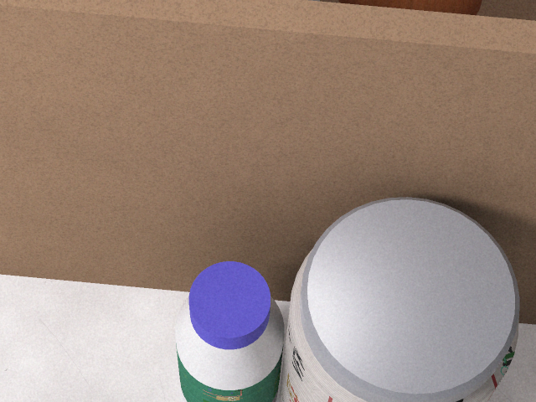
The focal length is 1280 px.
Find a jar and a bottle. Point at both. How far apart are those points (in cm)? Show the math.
Jar: at (401, 309), depth ≈ 44.4 cm
Bottle: at (229, 337), depth ≈ 46.3 cm
Offset across the image ≈ 6.1 cm
Depth offset = 46.3 - 44.4 = 1.9 cm
Straight-line distance = sqrt(offset across the image^2 + depth offset^2) = sqrt(6.1^2 + 1.9^2) = 6.4 cm
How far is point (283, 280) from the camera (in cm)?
56.0
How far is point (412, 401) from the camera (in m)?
0.432
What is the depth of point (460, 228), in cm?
45.8
